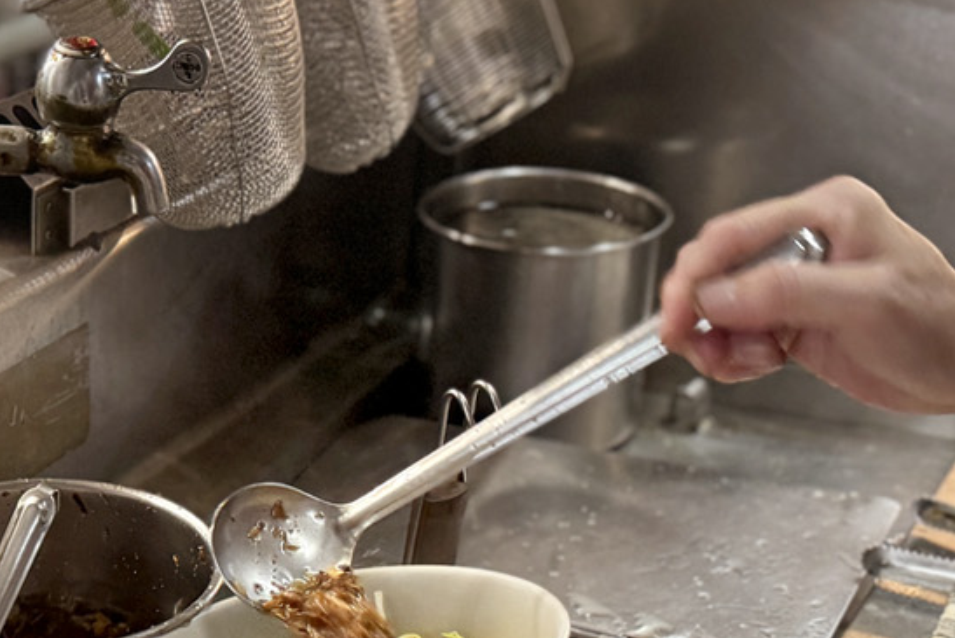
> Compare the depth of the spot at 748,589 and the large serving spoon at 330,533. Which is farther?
That's the spot at 748,589.
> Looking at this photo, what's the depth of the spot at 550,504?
The spot at 550,504 sits about 136.4 centimetres away.
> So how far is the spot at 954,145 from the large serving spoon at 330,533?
roughly 53.7 centimetres
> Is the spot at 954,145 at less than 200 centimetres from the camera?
yes
